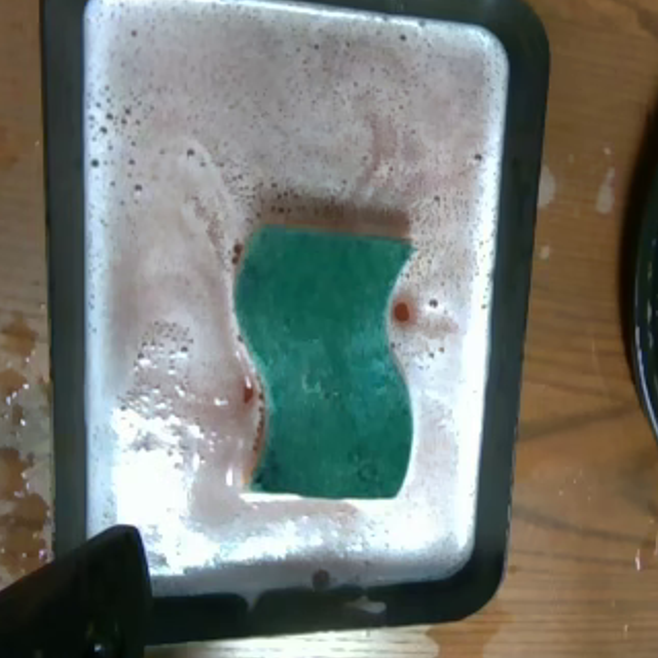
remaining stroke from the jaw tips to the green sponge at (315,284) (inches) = 7
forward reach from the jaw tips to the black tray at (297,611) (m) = 0.14
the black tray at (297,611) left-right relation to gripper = left
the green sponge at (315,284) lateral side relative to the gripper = left
